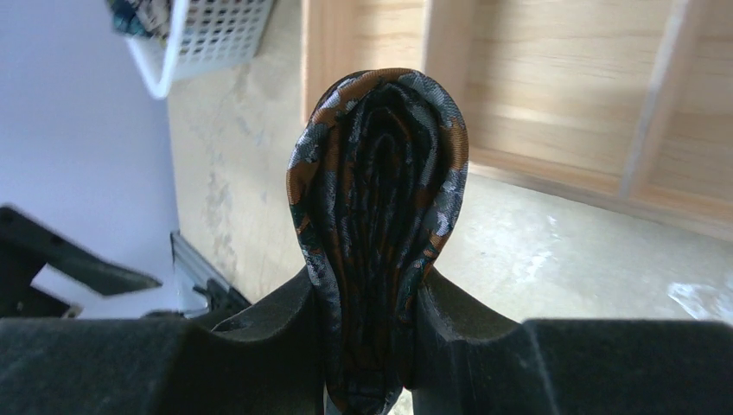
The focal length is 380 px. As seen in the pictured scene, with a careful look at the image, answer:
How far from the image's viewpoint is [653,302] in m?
0.19

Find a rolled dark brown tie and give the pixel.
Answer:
(379, 199)

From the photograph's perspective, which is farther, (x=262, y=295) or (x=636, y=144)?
(x=262, y=295)

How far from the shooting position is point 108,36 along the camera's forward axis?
1.918 feet

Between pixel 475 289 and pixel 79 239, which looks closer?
pixel 475 289

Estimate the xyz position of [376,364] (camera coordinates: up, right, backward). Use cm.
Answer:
(-4.3, 0.1, -10.6)

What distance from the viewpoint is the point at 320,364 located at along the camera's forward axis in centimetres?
8.9

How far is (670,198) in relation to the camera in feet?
0.51

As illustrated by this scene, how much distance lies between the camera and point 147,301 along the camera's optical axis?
0.77 meters

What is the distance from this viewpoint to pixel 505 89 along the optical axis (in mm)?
221

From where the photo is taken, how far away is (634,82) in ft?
0.58

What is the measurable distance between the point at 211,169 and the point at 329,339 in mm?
528

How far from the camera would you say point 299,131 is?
382 mm

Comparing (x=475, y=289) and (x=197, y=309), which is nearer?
(x=475, y=289)

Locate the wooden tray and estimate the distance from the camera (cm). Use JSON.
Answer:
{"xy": [554, 94], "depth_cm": 20.2}

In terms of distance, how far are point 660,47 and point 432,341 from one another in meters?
0.18

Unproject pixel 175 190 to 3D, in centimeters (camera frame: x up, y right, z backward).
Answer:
(4.4, -37.6, -71.0)

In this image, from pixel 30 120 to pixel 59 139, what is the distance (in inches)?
1.61

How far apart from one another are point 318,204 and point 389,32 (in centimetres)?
22.3
